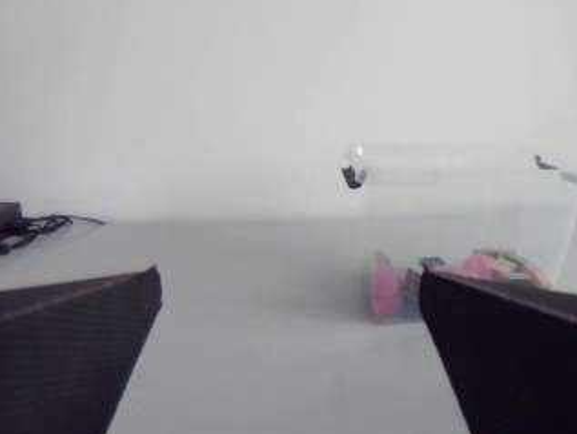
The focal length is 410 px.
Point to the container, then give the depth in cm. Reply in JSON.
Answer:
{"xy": [468, 223], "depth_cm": 39.5}

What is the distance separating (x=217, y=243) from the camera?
27.52 inches

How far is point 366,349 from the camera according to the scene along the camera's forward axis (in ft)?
1.315

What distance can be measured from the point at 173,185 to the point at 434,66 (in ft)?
1.870

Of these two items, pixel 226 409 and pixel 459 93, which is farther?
pixel 459 93

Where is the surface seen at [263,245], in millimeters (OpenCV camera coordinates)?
(-42, 48, 689)

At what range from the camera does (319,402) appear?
0.330 meters

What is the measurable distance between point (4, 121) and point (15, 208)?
0.196 m

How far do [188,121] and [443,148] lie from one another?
47.0 cm

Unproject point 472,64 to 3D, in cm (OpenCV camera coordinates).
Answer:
(38.1, -30.6, 74.9)

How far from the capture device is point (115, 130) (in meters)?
0.750

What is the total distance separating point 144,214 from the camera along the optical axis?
2.639 feet

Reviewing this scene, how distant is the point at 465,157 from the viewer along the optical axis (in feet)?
1.750

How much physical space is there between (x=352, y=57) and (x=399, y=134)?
178mm

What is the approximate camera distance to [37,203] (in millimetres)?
783

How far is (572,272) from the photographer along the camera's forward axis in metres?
0.515

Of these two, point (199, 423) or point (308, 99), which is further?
point (308, 99)
